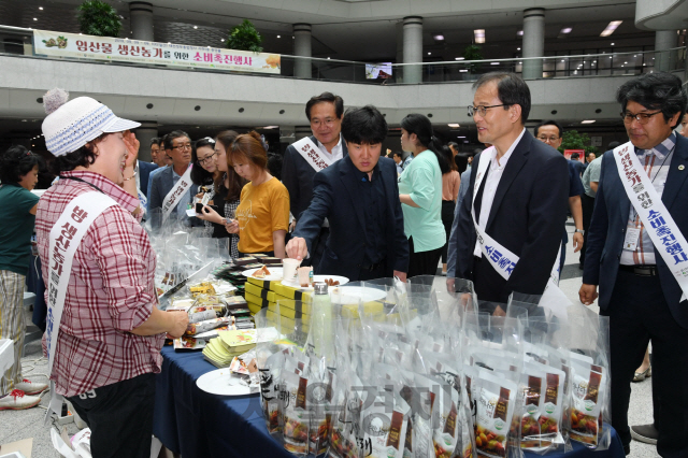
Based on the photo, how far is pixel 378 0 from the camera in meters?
15.3

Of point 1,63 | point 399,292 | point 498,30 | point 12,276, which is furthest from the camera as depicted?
point 498,30

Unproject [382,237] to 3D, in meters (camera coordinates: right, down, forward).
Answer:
(0.17, 0.04, 2.33)

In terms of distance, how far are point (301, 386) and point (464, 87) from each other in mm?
14167

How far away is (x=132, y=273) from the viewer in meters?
1.29

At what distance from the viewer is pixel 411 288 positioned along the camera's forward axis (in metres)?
1.53

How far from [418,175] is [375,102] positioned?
459 inches

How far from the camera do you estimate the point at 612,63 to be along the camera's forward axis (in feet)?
43.8

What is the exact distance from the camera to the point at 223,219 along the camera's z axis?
3.25m

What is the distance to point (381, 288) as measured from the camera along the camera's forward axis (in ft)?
5.47

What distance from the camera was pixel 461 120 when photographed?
1520 cm

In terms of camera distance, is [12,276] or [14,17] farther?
[14,17]

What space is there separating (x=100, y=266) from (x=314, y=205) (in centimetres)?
110

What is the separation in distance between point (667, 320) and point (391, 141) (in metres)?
19.0

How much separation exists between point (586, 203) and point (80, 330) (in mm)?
6056

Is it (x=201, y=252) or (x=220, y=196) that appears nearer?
(x=201, y=252)

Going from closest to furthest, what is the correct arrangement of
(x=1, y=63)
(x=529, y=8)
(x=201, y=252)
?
(x=201, y=252), (x=1, y=63), (x=529, y=8)

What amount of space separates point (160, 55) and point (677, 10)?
10.6 metres

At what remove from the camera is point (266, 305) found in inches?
74.5

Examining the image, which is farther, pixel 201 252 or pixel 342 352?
pixel 201 252

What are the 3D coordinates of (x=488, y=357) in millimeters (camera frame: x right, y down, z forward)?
(319, 283, 1144)

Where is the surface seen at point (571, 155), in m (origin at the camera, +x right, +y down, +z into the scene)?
(4.23, -1.37, 9.66)

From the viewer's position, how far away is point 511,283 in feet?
5.78
